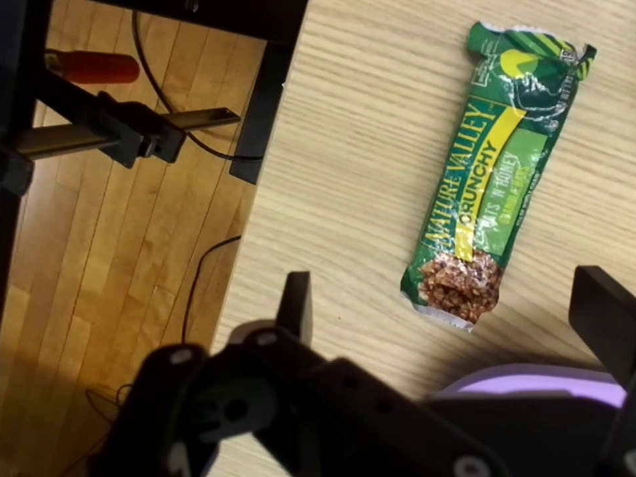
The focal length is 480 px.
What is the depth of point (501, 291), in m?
0.24
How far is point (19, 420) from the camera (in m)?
1.33
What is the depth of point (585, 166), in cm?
21.7
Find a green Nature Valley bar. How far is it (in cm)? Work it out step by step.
Pixel: (485, 179)
Edge pixels: (425, 312), (537, 30)
Span in the image = √((537 - 425)² + (312 - 30)²) = 303 px
Physical span ≈ 13.0 cm
Distance from the camera = focal length · physical span / span in the image = 480 · 13.0 / 303 = 20.6 cm
